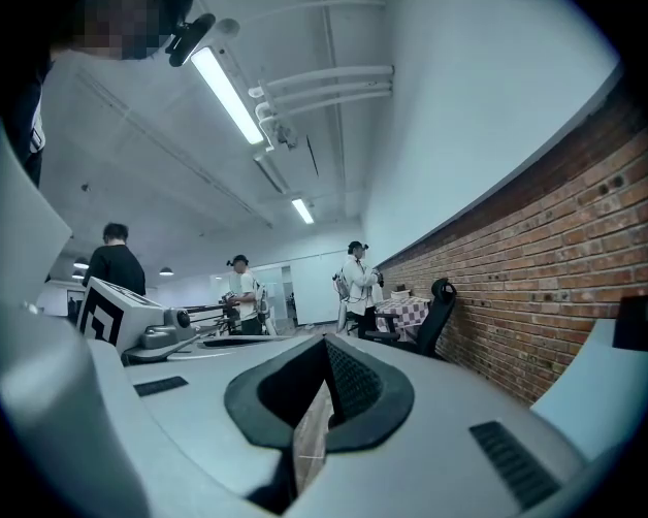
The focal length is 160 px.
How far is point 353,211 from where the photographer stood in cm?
422.0

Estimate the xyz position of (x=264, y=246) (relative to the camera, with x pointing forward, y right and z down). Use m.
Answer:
(4.713, -1.856, -0.401)

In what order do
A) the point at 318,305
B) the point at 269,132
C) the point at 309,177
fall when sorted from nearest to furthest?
the point at 269,132, the point at 309,177, the point at 318,305

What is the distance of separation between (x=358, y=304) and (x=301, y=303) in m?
2.863

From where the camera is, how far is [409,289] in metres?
2.187

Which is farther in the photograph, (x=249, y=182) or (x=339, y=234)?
(x=339, y=234)

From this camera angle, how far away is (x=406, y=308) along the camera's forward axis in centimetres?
157.3

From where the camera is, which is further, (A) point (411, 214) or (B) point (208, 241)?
(B) point (208, 241)

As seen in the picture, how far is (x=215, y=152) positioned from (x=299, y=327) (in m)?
4.395

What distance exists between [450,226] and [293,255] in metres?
4.064

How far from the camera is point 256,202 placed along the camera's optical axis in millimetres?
3456

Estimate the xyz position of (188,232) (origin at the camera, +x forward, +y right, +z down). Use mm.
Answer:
(4115, -4391, -833)

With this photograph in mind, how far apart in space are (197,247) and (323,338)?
646.3cm

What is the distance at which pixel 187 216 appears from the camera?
3.326m

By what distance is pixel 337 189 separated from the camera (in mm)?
3298

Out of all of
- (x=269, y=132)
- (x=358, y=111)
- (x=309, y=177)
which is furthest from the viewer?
(x=309, y=177)

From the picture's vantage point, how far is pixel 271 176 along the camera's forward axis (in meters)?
2.096

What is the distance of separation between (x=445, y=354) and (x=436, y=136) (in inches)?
78.05

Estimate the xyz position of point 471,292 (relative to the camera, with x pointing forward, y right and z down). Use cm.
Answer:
(90.4, 110.8, 25.9)

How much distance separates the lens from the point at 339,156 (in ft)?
7.426

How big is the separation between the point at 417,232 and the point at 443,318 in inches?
34.85

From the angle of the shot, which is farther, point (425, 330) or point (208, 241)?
point (208, 241)

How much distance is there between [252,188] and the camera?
2.928 metres
